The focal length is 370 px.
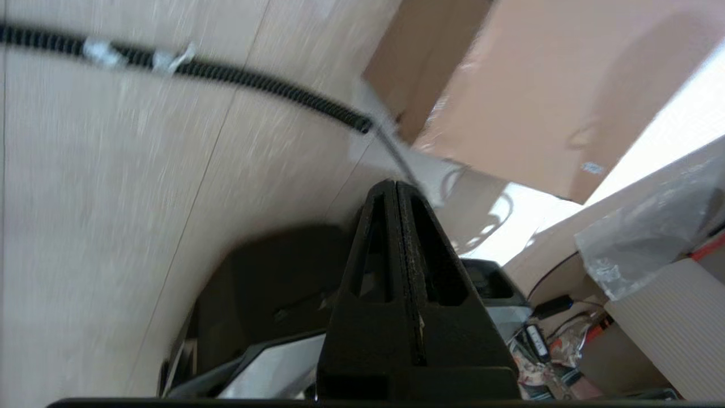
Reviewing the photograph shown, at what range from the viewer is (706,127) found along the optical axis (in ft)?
2.57

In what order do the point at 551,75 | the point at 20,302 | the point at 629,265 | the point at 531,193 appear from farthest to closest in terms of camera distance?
the point at 629,265 > the point at 531,193 > the point at 20,302 > the point at 551,75

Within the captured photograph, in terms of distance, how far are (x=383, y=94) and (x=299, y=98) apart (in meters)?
0.10

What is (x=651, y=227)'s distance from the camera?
1043 mm

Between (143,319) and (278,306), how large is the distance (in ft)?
1.18

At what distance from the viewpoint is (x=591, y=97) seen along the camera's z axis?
1.376 feet

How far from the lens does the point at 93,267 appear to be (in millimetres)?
556

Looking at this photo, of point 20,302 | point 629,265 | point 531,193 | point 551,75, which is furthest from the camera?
point 629,265

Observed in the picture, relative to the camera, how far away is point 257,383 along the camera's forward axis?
1.470 ft

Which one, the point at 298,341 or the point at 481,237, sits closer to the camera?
the point at 298,341

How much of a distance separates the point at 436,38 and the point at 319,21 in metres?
0.14

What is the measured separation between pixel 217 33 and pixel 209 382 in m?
0.42

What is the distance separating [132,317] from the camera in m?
0.66

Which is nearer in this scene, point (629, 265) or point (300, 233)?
point (300, 233)

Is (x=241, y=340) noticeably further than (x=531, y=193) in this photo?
No

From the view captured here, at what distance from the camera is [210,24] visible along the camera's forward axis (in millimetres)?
389

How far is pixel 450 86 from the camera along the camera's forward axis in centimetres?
34.5

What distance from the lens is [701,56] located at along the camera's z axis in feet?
1.44

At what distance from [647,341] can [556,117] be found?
958 millimetres

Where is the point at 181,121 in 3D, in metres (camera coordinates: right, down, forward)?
(-0.223, -0.108, 0.453)

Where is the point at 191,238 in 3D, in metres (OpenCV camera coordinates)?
(-0.266, 0.047, 0.573)

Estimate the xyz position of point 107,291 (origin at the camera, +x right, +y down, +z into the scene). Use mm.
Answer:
(-415, 135, 596)

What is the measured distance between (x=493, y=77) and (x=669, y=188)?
879 mm
